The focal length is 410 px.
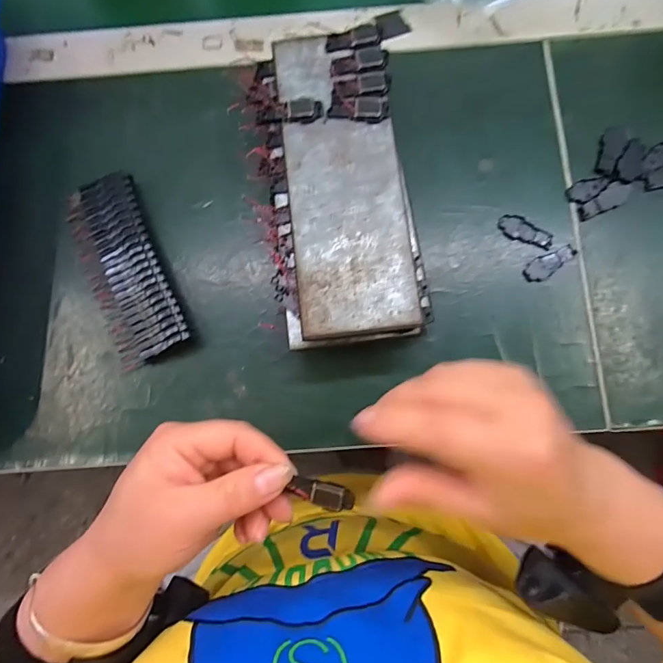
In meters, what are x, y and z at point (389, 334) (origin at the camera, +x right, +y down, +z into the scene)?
(0.035, 0.002, 0.245)

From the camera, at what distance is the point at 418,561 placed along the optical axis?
276 millimetres

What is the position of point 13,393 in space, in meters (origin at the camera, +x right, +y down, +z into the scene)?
(-0.221, 0.043, 0.293)

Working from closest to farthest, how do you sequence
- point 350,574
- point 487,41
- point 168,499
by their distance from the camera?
point 168,499 < point 350,574 < point 487,41

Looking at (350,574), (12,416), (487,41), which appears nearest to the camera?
(350,574)

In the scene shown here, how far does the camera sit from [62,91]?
33.1 centimetres

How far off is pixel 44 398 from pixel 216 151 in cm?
21.5

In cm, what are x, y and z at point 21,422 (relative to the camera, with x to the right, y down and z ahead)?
(-21.5, 6.3, 29.2)

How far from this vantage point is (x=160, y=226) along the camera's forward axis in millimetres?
305

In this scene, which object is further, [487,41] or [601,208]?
[487,41]

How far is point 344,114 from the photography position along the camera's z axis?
0.261 meters

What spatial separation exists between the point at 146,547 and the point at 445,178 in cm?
29.4

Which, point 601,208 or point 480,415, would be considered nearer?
point 480,415

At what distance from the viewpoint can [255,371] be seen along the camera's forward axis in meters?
0.287

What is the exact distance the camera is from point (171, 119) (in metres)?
0.321

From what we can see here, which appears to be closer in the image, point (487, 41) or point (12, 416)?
point (12, 416)

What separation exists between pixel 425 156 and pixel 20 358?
0.323m

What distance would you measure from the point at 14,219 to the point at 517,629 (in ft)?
1.400

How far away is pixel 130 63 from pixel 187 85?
0.053 m

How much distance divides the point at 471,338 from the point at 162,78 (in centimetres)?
30.8

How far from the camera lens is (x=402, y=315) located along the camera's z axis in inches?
9.46

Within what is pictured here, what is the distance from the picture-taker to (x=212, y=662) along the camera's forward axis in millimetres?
210

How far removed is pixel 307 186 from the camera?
0.256 metres
